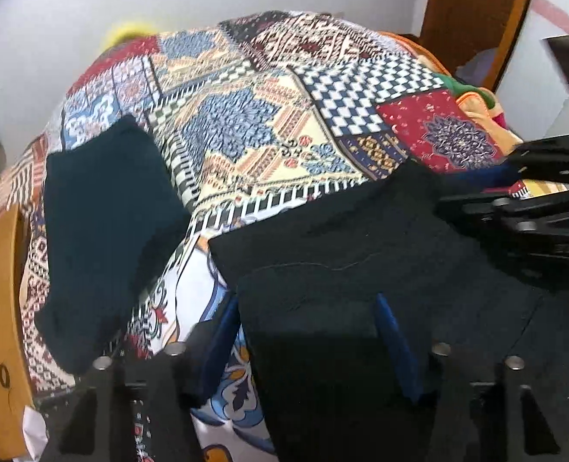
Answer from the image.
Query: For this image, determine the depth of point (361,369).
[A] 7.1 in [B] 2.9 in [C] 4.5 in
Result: [C] 4.5 in
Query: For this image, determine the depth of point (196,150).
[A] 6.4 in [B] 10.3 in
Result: [B] 10.3 in
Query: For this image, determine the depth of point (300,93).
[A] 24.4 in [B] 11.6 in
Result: [B] 11.6 in
